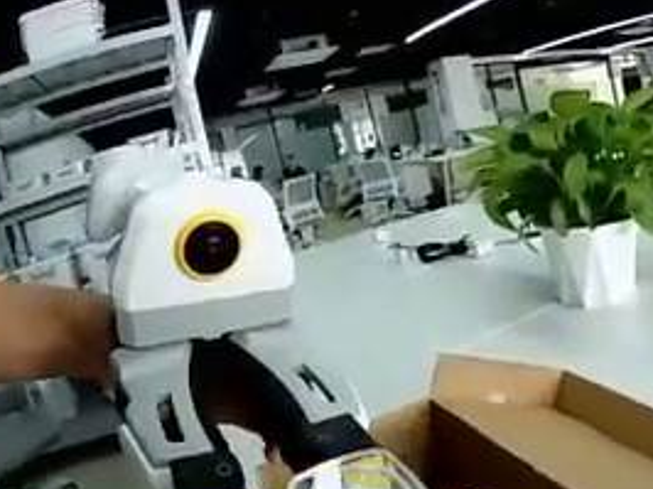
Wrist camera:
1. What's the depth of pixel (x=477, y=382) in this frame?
Its depth is about 0.432 metres.
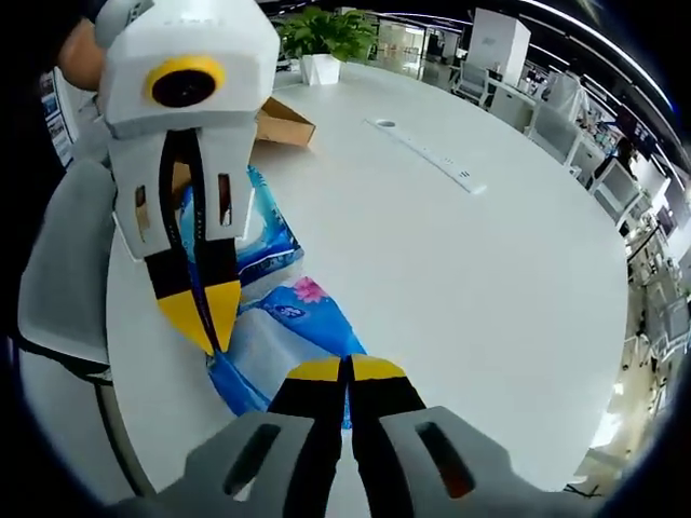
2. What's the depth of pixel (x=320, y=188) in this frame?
Its depth is about 0.299 metres.
